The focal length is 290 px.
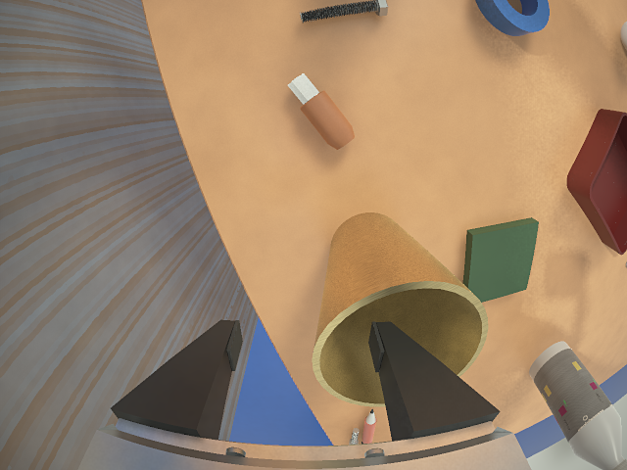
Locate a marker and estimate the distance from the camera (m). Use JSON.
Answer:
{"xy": [368, 428], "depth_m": 0.281}

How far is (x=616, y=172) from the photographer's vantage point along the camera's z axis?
0.163 metres

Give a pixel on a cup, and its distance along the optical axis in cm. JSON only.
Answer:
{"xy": [420, 313], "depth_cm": 15.6}

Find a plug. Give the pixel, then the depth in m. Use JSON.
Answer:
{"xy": [322, 113], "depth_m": 0.150}

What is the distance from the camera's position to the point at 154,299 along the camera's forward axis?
0.497 metres

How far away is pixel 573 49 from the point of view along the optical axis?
0.128m

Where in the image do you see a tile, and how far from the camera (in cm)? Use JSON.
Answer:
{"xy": [500, 258], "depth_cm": 19.2}

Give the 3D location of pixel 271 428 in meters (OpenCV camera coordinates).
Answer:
(-0.273, 1.269, 1.577)

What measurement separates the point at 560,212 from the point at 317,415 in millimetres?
328

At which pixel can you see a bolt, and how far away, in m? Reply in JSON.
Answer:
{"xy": [346, 10], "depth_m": 0.129}

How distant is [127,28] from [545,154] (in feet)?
2.939

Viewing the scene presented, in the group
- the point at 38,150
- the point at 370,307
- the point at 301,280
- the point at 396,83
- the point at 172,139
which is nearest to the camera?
the point at 396,83

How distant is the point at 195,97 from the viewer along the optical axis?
158mm

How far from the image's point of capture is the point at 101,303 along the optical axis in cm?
36.0

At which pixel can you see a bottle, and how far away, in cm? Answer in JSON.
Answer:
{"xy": [574, 403], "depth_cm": 18.0}

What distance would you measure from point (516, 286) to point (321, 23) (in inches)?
9.85

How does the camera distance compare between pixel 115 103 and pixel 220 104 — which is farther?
pixel 115 103

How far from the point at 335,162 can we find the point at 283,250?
71mm

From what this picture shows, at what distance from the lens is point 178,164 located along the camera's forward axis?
717mm

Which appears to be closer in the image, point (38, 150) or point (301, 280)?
point (301, 280)

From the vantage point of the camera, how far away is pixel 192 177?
0.784 m

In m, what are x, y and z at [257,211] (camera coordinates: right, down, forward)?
(-0.038, -0.016, 0.189)

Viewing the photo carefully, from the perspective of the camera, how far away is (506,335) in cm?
24.0
